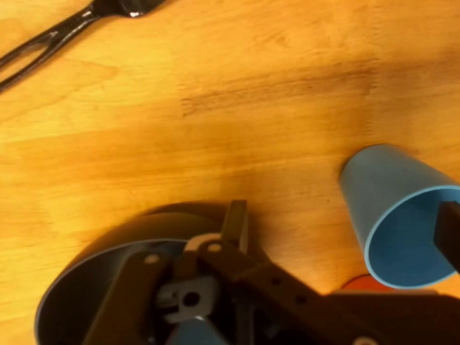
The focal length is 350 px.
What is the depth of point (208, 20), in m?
0.212
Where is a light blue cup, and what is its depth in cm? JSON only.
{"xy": [395, 189], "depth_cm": 20.2}
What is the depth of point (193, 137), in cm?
24.5
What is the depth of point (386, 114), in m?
0.258
